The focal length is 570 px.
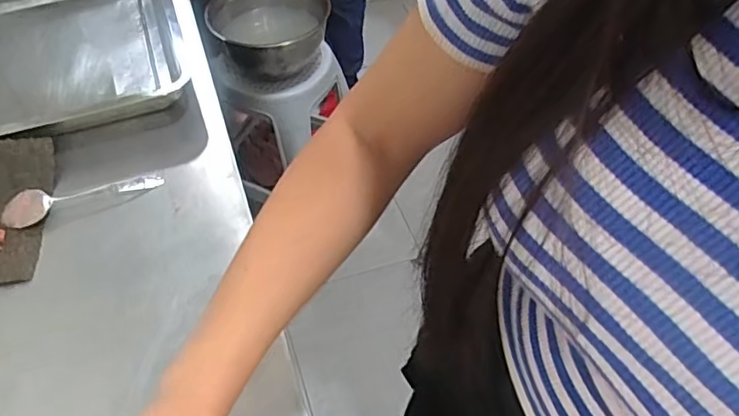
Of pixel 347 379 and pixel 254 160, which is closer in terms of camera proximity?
pixel 347 379

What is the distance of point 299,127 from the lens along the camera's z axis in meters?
1.294

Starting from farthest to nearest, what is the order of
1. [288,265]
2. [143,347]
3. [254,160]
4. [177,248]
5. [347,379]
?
[254,160], [347,379], [177,248], [143,347], [288,265]

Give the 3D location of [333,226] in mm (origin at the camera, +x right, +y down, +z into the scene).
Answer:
(-25, 11, 372)

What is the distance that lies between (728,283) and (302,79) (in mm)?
1175

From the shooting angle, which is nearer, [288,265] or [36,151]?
[288,265]

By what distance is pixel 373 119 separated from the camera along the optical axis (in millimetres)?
350

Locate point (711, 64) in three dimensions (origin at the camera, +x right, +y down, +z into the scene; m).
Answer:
(0.094, -0.040, 0.168)

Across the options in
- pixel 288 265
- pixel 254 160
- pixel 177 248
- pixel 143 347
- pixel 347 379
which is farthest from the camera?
pixel 254 160

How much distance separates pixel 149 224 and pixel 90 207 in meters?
0.073

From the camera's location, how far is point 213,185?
0.631 m

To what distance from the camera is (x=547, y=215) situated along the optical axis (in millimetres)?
199

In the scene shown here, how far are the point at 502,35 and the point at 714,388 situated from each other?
0.162 m

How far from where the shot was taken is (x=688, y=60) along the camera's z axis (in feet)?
0.560

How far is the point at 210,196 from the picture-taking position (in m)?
0.621

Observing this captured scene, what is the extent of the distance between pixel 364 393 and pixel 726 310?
45.79 inches

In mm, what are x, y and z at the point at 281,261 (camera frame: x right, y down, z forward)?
(-57, 33, 361)

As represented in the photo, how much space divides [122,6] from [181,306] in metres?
0.573

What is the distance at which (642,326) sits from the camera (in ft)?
0.601

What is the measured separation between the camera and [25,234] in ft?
1.883

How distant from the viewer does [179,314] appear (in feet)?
1.747

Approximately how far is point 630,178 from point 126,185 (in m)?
0.551

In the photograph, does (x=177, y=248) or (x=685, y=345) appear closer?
(x=685, y=345)
